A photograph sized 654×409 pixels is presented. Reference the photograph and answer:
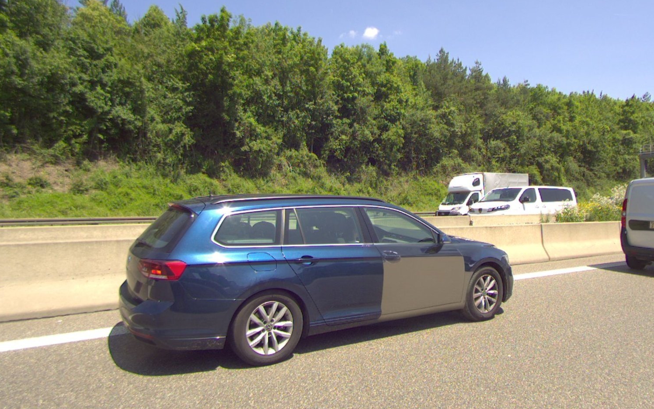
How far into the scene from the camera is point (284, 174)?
38828 millimetres

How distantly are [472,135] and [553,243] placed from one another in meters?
48.0

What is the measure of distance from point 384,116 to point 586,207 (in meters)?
33.3

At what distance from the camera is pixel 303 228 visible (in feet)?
18.1

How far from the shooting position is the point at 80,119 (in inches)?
1222

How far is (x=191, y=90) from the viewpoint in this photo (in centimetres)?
3355

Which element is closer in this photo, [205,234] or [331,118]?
[205,234]

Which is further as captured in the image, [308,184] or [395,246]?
[308,184]

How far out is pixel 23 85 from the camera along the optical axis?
29430 millimetres

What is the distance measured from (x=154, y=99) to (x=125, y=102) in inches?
111

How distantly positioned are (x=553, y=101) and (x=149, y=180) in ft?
185

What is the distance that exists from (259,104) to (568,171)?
4845 cm

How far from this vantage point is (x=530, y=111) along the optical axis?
60.1 m

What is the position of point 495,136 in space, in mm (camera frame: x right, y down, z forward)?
(21013, -8098, 52918)

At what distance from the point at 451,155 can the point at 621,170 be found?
131 feet

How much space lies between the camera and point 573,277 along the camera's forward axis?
302 inches

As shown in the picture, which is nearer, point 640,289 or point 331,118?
point 640,289

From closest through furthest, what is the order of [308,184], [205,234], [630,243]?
[205,234] → [630,243] → [308,184]

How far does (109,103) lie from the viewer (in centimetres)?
3219

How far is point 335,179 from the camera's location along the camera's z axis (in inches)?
1630

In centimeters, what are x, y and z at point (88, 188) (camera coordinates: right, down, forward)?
(-1593, -104, 2915)

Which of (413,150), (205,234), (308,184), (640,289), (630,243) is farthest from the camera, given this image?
(413,150)

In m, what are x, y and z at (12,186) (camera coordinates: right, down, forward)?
(-19.23, -1.07, 26.72)
